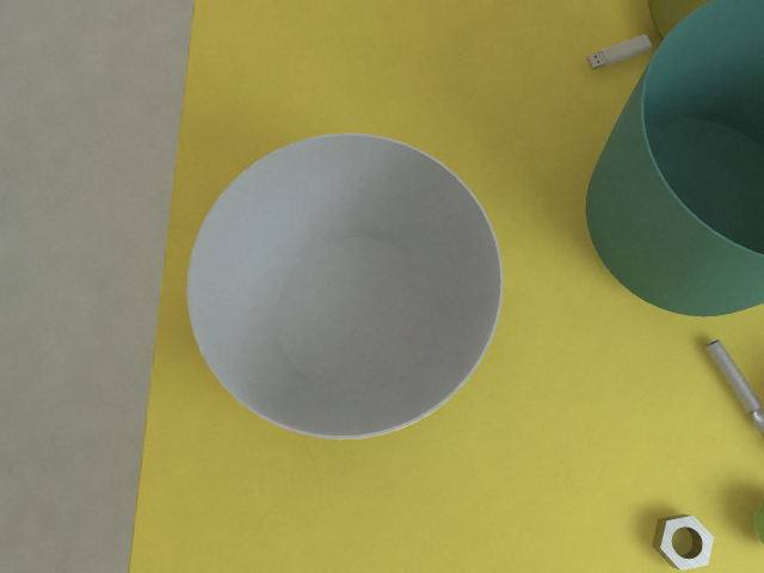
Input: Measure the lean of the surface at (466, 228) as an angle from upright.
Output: 13 degrees
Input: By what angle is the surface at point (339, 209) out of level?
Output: 57 degrees
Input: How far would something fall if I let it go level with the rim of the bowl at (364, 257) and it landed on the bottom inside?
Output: 4.0 inches
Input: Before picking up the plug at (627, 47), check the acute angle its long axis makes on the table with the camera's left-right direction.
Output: 21 degrees
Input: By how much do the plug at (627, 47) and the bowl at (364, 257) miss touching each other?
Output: 7.7 inches
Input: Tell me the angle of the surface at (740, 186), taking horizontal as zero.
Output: 0 degrees
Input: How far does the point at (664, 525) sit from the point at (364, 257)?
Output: 11.2 inches
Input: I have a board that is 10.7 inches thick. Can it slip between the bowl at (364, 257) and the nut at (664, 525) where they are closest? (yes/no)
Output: No
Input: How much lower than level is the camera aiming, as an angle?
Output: 75 degrees
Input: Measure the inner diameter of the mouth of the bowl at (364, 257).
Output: 7.6 inches
